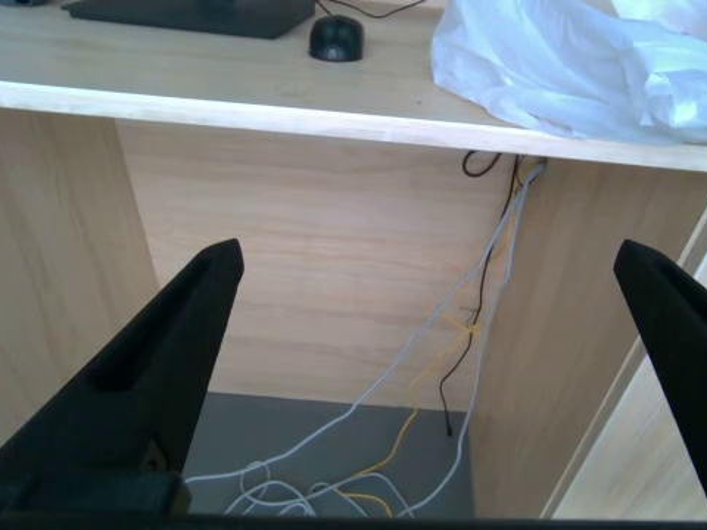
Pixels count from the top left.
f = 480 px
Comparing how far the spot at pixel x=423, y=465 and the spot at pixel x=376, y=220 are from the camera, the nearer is the spot at pixel x=376, y=220.
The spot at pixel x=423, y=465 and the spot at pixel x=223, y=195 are 27.4 in apart.
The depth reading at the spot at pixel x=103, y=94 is 14.4 in.
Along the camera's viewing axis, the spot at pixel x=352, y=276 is 37.5 in out.
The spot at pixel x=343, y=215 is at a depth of 34.2 in.
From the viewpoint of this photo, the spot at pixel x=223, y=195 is 34.6 in away.
